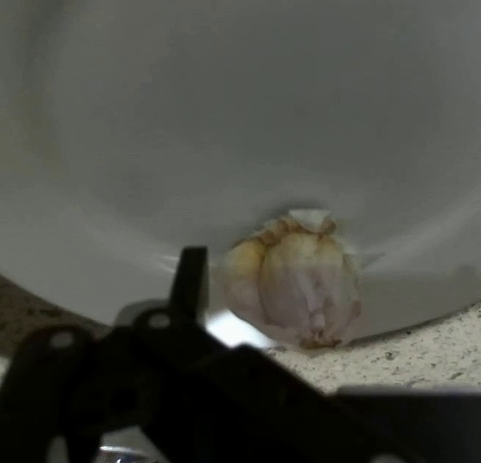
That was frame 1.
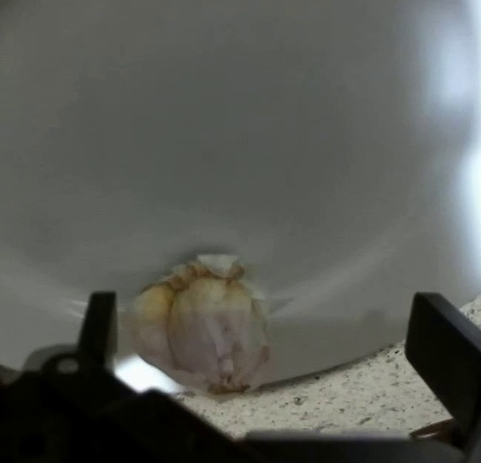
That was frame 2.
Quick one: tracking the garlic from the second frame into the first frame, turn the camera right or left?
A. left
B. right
B

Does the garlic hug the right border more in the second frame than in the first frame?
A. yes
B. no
B

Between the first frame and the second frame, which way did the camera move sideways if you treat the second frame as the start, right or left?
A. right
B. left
B

